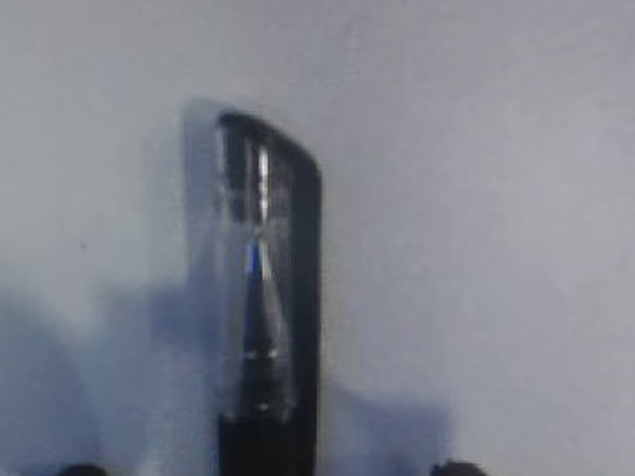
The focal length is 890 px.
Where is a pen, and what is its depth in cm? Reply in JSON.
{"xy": [266, 178], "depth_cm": 9.8}
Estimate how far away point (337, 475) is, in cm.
11.6
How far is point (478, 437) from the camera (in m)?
0.12
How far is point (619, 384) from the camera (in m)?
0.12
